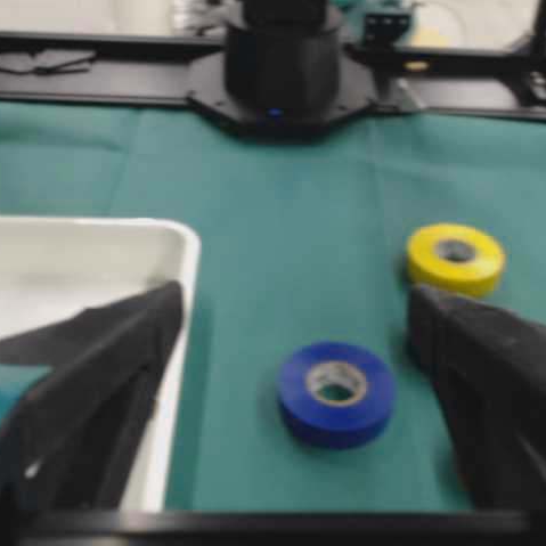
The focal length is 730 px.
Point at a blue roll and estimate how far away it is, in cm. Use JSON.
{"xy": [334, 386], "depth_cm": 47.8}
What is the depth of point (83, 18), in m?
2.974
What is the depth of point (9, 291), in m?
0.539
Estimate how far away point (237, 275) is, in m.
0.571
